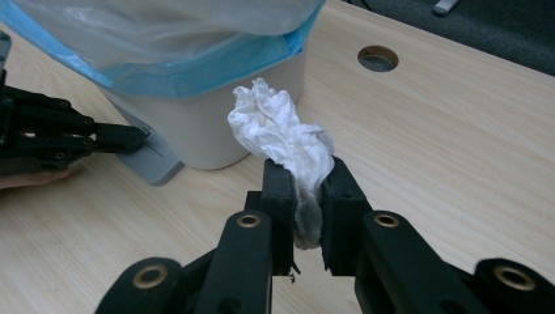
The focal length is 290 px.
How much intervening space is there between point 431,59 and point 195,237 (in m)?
0.341

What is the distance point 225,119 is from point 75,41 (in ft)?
0.359

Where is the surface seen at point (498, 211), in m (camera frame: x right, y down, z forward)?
(0.194, 0.048, 0.248)

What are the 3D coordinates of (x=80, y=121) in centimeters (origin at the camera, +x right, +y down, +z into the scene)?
(-16.9, -3.1, 24.3)

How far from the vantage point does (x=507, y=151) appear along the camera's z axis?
0.279 m

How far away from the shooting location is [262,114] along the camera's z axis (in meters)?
0.117

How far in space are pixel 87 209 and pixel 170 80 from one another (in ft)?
0.600

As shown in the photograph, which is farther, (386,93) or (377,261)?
(386,93)

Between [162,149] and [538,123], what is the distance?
38.7 cm

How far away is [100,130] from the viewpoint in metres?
0.253

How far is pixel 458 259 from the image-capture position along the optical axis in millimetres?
228

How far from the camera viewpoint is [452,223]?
0.799 feet

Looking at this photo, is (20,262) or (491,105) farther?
(491,105)

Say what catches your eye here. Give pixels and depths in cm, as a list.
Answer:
- crumpled tissue (282, 134): 10.5 cm

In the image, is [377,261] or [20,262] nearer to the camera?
[377,261]

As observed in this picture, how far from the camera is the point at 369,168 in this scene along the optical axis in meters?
0.274

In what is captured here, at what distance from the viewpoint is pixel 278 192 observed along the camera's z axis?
0.261 ft

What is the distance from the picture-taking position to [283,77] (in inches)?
10.11
